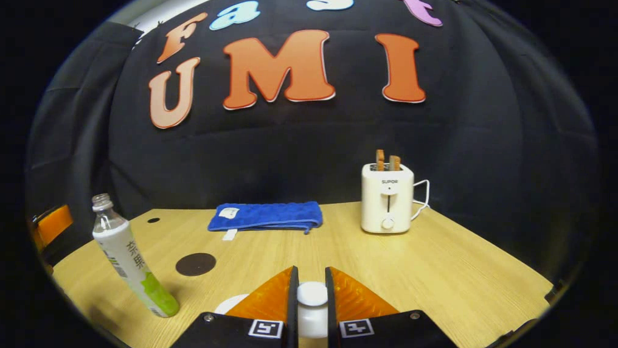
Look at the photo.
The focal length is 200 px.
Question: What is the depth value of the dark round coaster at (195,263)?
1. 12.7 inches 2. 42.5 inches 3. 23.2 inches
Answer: 1. 12.7 inches

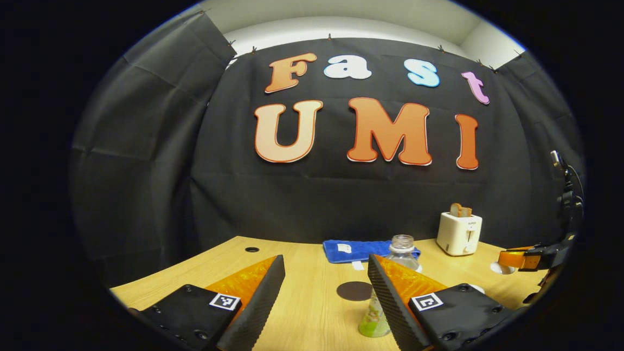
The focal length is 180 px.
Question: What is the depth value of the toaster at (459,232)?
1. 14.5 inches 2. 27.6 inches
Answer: 1. 14.5 inches

